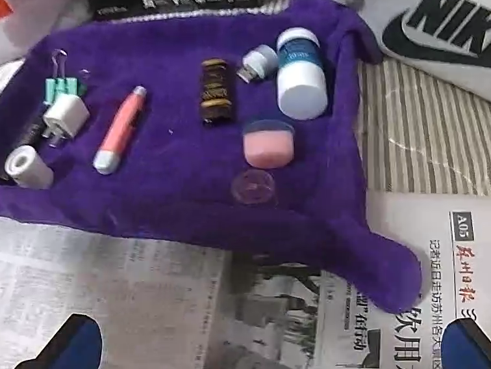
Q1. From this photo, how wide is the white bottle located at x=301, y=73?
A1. Measured across, the white bottle located at x=301, y=73 comes to 3.4 centimetres.

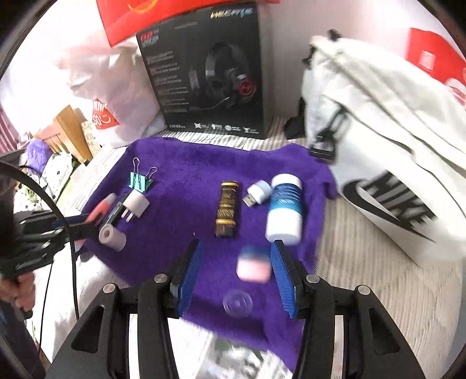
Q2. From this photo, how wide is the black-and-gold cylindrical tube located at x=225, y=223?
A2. Measured across, the black-and-gold cylindrical tube located at x=225, y=223 comes to 2.2 centimetres.

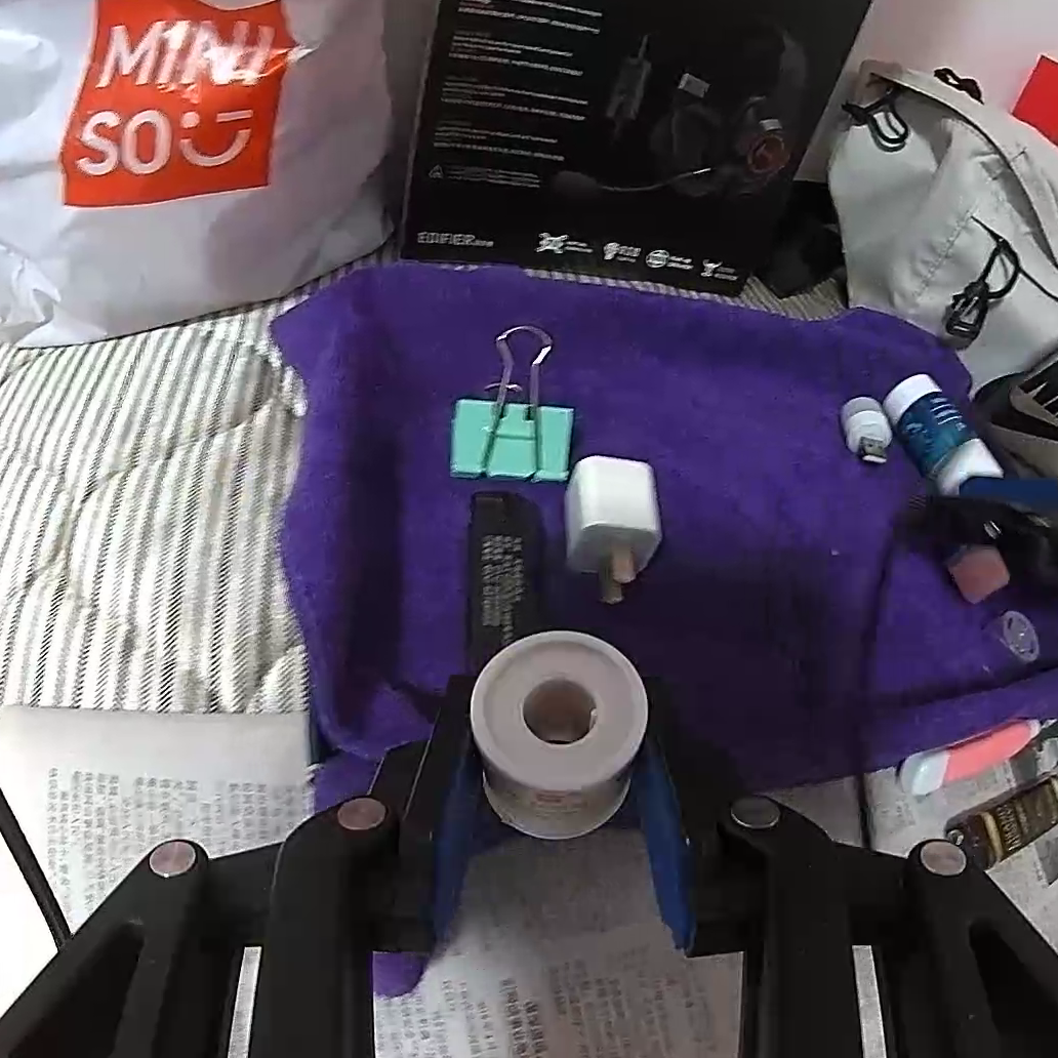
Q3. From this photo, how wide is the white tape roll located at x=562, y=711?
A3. Measured across, the white tape roll located at x=562, y=711 comes to 2.7 centimetres.

